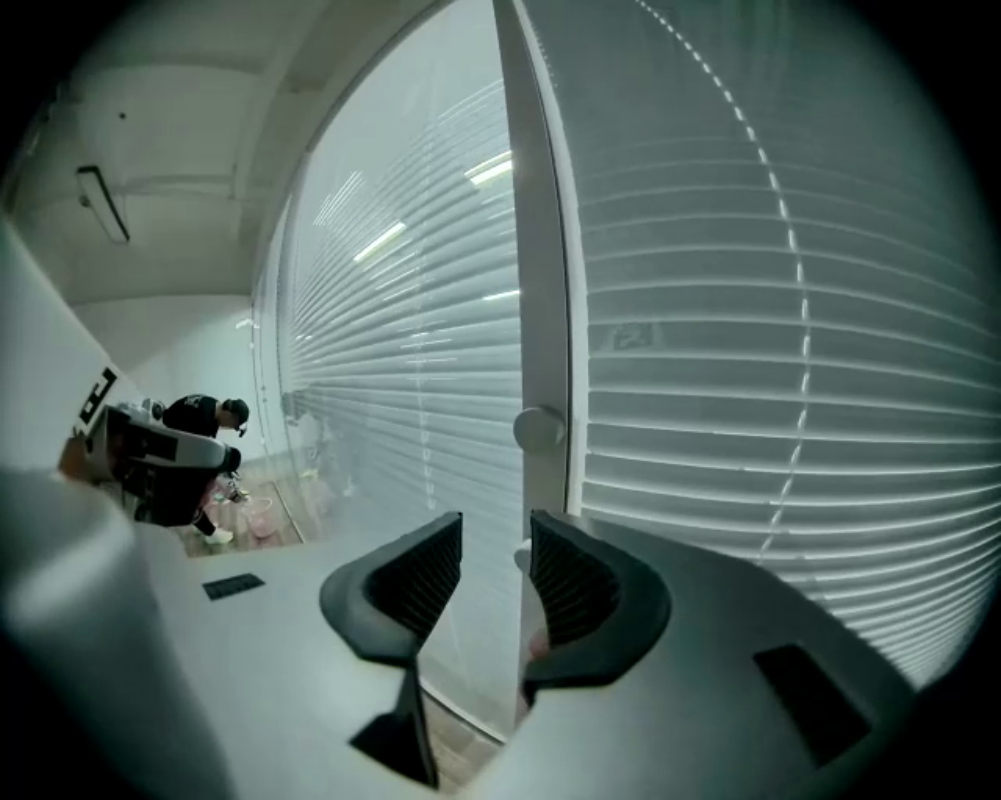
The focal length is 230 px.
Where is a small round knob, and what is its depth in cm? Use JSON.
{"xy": [535, 430], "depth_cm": 15.1}
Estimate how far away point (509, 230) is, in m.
0.176
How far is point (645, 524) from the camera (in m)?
0.141
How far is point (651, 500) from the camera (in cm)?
13.8
